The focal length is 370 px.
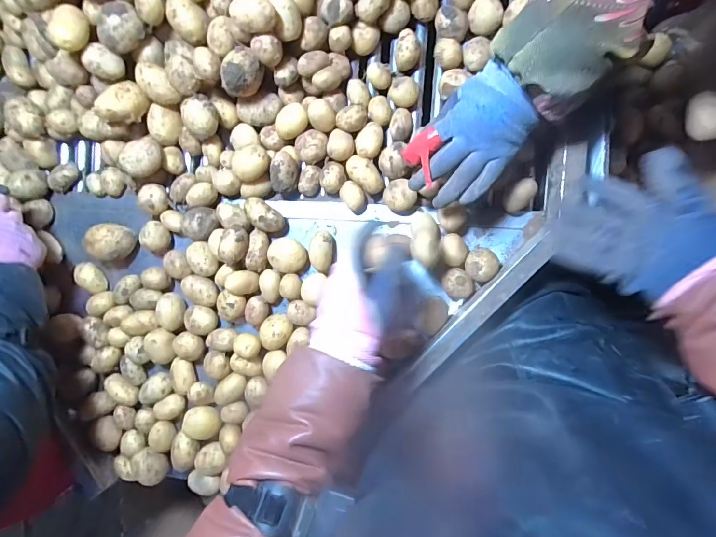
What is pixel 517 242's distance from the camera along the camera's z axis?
499 mm

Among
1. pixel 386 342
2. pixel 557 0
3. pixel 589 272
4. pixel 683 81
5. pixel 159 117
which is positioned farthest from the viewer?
pixel 683 81

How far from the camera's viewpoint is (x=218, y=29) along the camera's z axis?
19.13 inches

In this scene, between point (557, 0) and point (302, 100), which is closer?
point (557, 0)

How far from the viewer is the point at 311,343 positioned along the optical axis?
14.45 inches

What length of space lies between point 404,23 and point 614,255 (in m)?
0.398

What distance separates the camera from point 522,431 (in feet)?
0.767

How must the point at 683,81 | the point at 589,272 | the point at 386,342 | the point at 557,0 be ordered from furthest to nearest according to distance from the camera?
the point at 683,81 > the point at 386,342 > the point at 589,272 > the point at 557,0

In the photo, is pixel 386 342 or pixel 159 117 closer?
pixel 386 342

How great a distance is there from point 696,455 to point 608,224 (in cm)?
26.9

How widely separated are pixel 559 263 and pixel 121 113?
600mm

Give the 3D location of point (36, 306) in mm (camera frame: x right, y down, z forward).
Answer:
(-417, 50, 485)

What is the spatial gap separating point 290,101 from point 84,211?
0.409 meters

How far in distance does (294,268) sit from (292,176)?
5.06 inches

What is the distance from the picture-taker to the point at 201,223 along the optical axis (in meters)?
0.545

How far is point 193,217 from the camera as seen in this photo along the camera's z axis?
0.540 meters

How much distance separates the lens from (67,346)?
0.582 metres

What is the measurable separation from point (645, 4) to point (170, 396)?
28.38 inches

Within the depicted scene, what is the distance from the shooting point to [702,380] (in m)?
0.298

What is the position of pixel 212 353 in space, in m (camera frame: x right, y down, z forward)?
(-0.218, 0.127, 0.557)

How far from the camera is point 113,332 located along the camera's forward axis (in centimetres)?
58.2

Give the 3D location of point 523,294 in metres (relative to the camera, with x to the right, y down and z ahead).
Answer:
(0.198, 0.031, 0.447)
